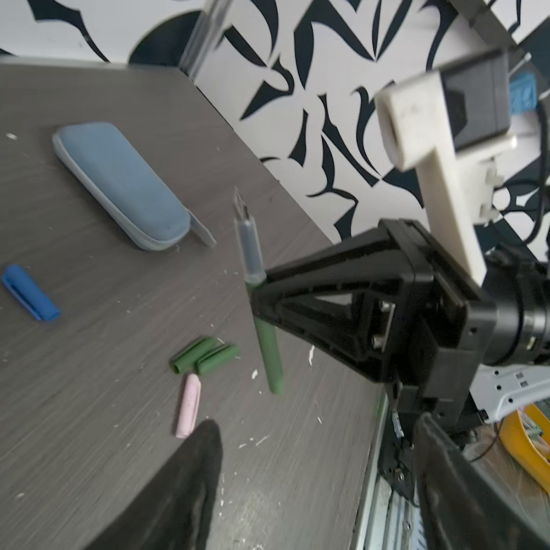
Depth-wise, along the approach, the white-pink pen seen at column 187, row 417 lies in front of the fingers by 15.4 cm.
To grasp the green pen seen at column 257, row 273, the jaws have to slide left.
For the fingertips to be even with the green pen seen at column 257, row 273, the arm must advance 7.9 cm.
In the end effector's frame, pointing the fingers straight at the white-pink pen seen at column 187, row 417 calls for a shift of 12.5 cm to the left and 18.4 cm down.
